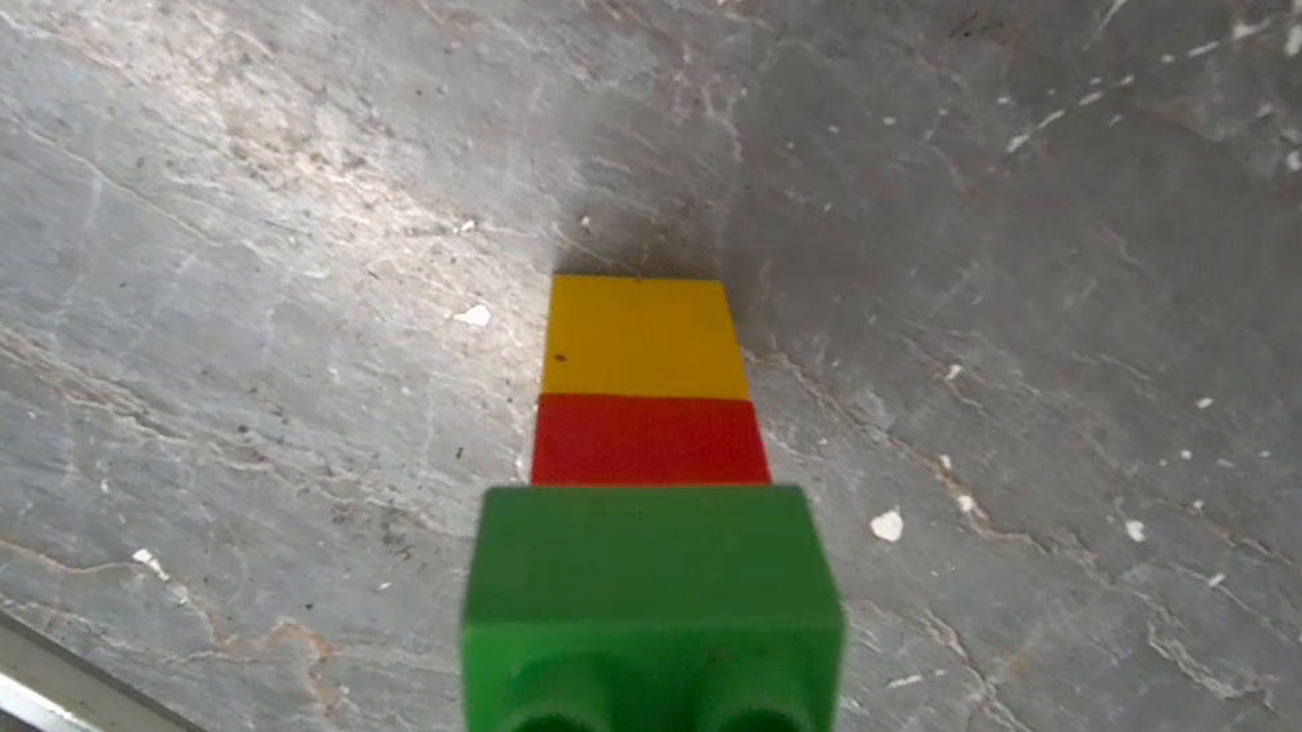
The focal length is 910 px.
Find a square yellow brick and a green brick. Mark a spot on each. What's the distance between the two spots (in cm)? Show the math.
Square yellow brick: at (640, 337), depth ≈ 14.9 cm
Green brick: at (650, 601), depth ≈ 7.8 cm
Difference in the image plane ≈ 2.0 cm
Depth difference = 14.9 - 7.8 = 7.1 cm
Total distance = sqrt(difference in the image plane^2 + depth difference^2) = sqrt(2.0^2 + 7.1^2) = 7.4 cm
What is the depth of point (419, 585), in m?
0.198
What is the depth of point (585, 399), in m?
0.133
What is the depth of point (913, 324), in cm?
17.5
